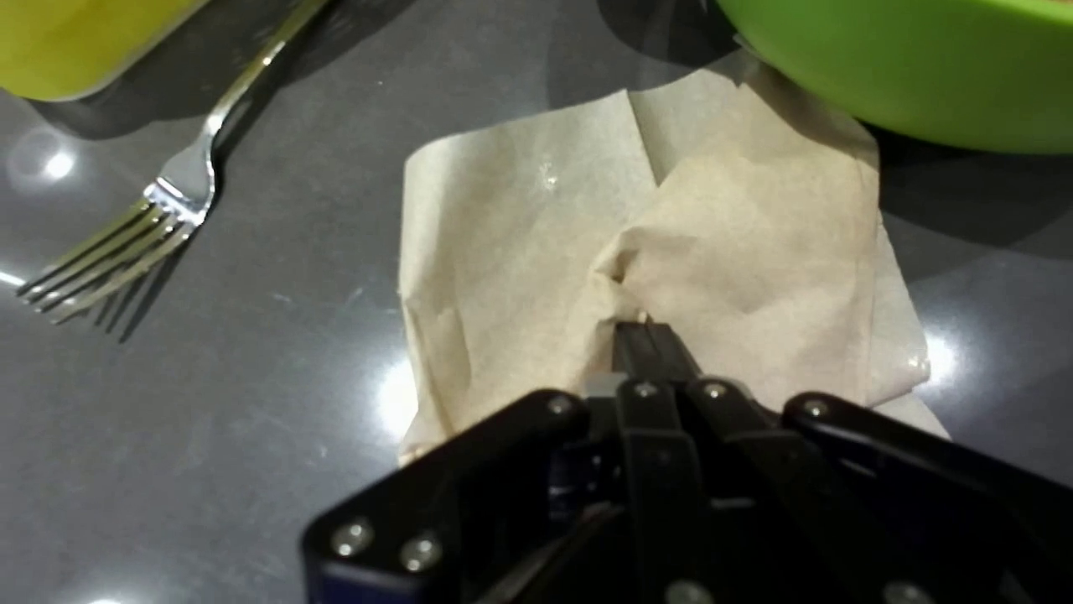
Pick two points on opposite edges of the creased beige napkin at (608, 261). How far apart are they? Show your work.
Actual size ≈ 14.7 cm
Edge pixels: (398, 273), (892, 247)
Apparent size = sqrt((892 - 398)^2 + (273 - 247)^2) = 495 px
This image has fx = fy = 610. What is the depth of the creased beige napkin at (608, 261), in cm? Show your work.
Depth = focal length * actual size / apparent size = 610 * 14.7 / 495 = 18.1 cm
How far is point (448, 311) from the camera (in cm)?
18.8
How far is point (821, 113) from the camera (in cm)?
18.7
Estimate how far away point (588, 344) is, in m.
0.17
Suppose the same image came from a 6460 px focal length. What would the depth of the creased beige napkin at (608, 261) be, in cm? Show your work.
Depth = focal length * actual size / apparent size = 6460 * 14.7 / 495 = 191.8 cm
